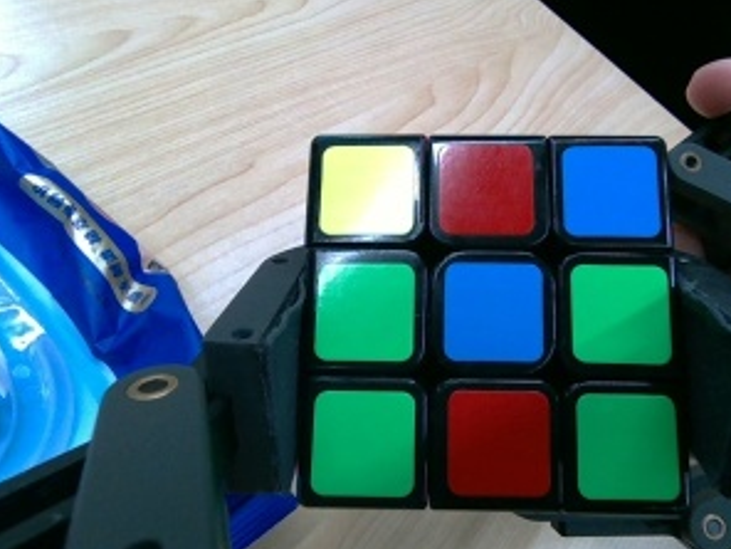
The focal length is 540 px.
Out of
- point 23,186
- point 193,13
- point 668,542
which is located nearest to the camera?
point 23,186

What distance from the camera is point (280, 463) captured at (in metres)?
0.081

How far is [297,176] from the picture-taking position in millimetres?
254

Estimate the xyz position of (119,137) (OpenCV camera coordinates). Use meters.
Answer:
(-0.102, -0.058, 0.236)

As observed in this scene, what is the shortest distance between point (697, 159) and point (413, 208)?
3.23 inches

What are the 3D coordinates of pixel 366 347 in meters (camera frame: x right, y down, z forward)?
(0.000, 0.012, 0.092)

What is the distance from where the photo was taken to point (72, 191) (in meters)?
0.183

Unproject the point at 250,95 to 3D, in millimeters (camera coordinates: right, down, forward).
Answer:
(-56, -89, 273)

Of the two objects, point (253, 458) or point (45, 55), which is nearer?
point (253, 458)

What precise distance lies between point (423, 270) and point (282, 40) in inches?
9.96

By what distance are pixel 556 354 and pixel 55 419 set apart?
13.6cm

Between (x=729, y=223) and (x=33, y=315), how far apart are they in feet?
0.642

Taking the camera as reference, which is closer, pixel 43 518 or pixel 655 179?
pixel 43 518

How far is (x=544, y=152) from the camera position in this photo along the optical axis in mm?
94

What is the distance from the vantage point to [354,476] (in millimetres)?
87

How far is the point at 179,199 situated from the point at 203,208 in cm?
1.0

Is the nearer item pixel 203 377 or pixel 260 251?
pixel 203 377

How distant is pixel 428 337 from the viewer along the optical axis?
0.091 metres

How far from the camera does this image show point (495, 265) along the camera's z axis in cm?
9.1

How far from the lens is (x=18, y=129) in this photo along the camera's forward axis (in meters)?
0.224

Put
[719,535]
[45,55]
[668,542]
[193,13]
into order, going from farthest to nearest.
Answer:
1. [193,13]
2. [45,55]
3. [668,542]
4. [719,535]

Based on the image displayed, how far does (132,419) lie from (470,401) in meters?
0.049

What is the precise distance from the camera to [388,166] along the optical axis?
0.099 metres
